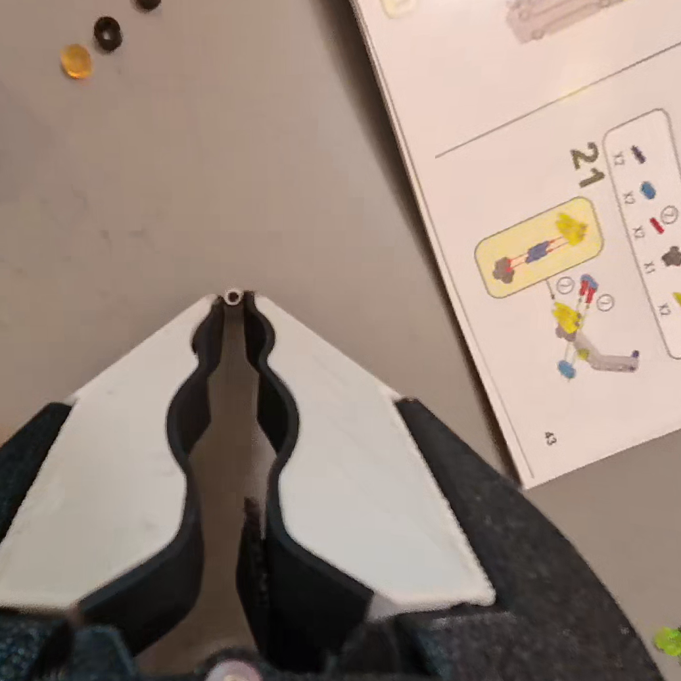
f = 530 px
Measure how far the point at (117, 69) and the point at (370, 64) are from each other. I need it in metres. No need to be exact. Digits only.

0.07

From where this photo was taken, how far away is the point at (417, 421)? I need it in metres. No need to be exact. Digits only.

0.09

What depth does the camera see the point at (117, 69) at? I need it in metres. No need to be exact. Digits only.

0.14

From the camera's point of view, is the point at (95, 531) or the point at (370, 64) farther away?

point at (370, 64)

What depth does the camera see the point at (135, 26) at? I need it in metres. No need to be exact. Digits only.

0.14

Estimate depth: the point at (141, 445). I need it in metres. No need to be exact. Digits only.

0.08

